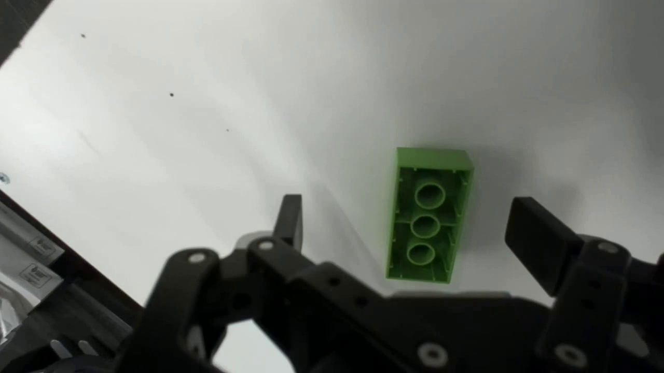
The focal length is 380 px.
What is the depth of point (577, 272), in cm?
9.5
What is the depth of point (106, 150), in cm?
20.5
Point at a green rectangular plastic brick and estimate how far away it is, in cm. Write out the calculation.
Location: (434, 170)
Endpoints: (424, 280), (436, 149)
Size in pixels = √((436 − 424)² + (280 − 149)²) = 132 px
Real size ≈ 6.5 cm
Depth = focal length × real size / size in pixels = 380 × 6.5 / 132 = 18.7 cm
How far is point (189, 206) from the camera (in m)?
0.215
